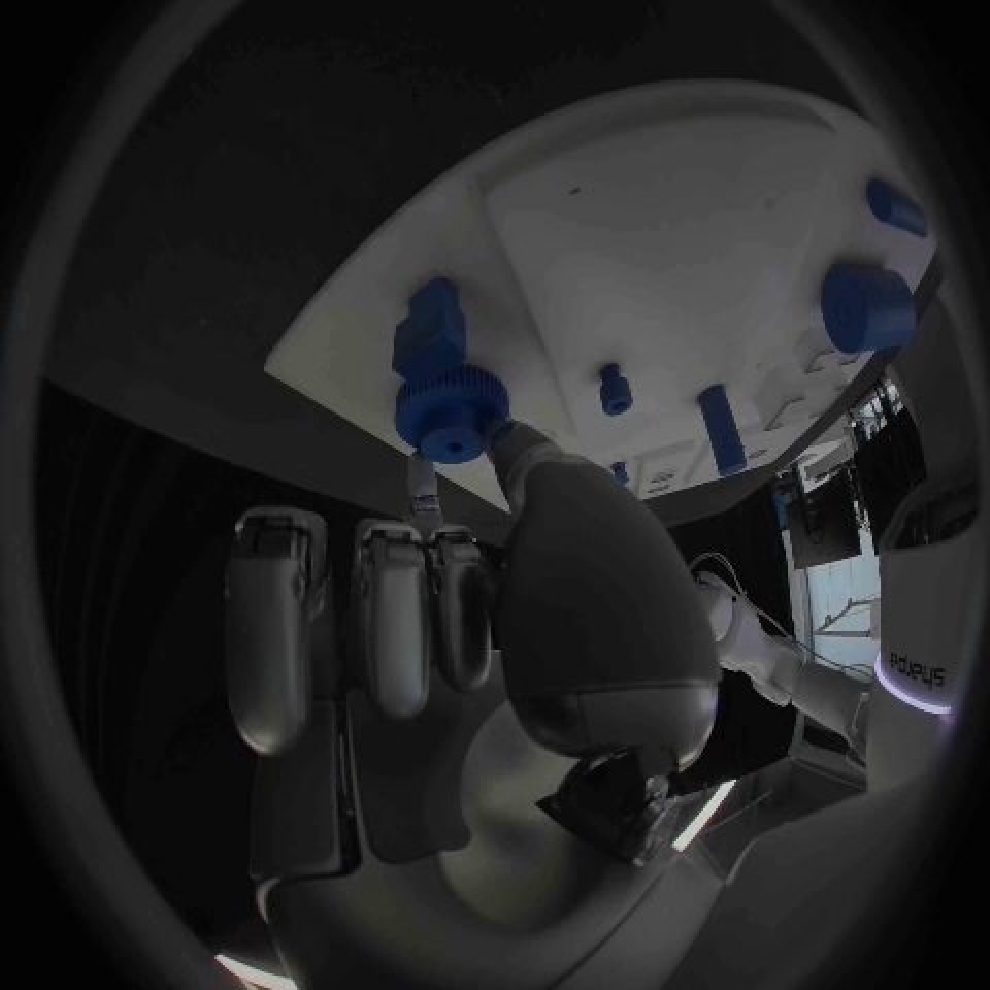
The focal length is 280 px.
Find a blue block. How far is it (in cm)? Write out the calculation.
Position in the image: (432, 341)
Edge pixels: (429, 283), (429, 378)
Size in pixels = 378 - 283 = 95 px
Real size ~ 2.7 cm
Depth = focal length * real size / size in pixels = 280 * 2.7 / 95 = 8.0 cm
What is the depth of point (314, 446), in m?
0.17
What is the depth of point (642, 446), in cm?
21.0
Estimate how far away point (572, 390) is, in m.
0.12
